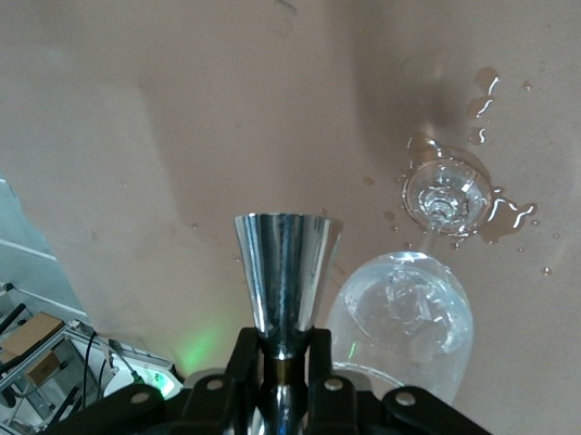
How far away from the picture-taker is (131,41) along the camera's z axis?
1.278ft

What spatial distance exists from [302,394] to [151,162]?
38.4 centimetres

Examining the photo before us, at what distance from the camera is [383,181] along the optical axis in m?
0.35

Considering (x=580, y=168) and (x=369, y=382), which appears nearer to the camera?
(x=369, y=382)

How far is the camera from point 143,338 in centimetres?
74.7

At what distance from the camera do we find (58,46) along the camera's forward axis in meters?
0.44

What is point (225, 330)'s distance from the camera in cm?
60.2

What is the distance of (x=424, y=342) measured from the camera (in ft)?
0.74

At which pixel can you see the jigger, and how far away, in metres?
(283, 266), 0.143 metres

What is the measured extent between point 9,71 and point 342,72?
1.362 feet

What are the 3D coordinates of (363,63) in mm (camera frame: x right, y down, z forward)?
(53, -112, 302)

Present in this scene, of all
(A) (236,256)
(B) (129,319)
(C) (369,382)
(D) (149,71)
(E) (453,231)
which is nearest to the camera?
(C) (369,382)

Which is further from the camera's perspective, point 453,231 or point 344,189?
point 344,189

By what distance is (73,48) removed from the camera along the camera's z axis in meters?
0.43

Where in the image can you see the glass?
(405,320)

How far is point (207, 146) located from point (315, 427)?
14.08 inches

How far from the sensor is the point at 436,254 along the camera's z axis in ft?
1.20

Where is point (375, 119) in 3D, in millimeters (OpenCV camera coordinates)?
(66, -76, 321)

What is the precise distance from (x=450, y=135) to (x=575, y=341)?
21.4 cm
